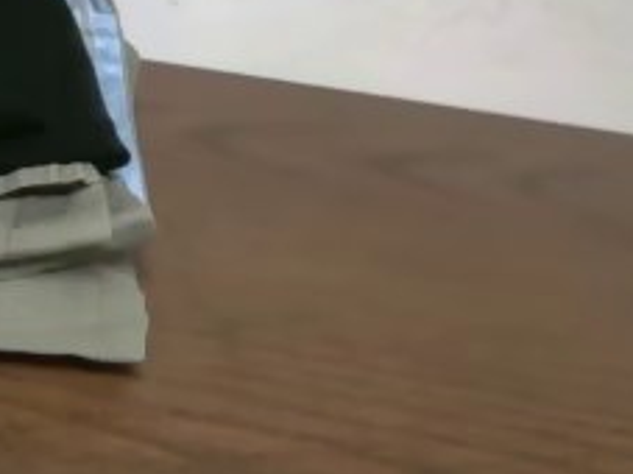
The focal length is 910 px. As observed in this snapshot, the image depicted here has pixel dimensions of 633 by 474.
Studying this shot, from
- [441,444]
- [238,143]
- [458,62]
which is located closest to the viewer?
[441,444]

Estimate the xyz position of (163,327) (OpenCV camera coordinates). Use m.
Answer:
(-0.065, 0.038, 0.379)

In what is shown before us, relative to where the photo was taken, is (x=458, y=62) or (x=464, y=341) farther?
(x=458, y=62)

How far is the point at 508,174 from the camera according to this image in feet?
1.934

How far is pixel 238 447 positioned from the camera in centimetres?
33.5

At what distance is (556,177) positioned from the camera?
0.602m

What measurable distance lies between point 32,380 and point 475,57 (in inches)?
16.27

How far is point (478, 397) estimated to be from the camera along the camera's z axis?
15.62 inches

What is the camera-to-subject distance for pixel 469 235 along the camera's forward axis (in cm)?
51.1

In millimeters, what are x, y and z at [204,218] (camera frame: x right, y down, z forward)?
(-58, -9, 458)

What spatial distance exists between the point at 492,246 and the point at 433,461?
0.175 m

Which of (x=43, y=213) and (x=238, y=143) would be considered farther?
(x=238, y=143)

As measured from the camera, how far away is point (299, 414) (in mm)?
359

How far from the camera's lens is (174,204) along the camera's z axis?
461 millimetres

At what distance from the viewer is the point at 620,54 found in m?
0.652

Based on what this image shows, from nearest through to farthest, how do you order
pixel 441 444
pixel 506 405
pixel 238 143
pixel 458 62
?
pixel 441 444 < pixel 506 405 < pixel 238 143 < pixel 458 62

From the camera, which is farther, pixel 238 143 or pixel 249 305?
pixel 238 143

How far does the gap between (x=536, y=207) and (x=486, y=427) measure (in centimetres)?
20.9

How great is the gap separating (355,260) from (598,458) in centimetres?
14.4

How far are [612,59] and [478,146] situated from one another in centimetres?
12.6

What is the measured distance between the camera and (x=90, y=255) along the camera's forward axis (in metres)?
0.346

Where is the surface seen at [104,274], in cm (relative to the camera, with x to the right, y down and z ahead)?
(-8.4, 1.5, 35.4)

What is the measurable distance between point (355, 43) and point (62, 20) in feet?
0.881
